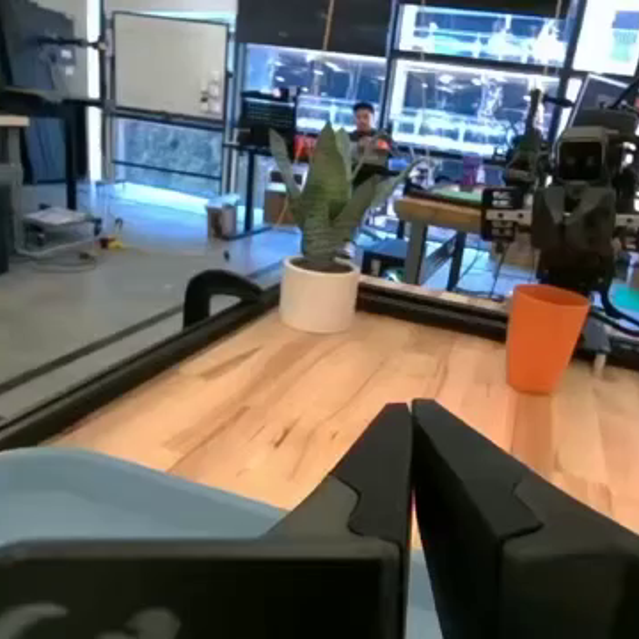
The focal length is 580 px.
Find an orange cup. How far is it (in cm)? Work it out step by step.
Location: (547, 338)
Opposite edges: (526, 393), (555, 287)
Apparent size = sqrt((555 - 526)^2 + (393 - 287)^2) = 110 px
True size: about 11.6 cm
Distance = focal length * true size / apparent size = 580 * 11.6 / 110 = 61.2 cm
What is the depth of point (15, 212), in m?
3.204
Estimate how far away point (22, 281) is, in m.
3.011
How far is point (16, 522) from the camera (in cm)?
32.8
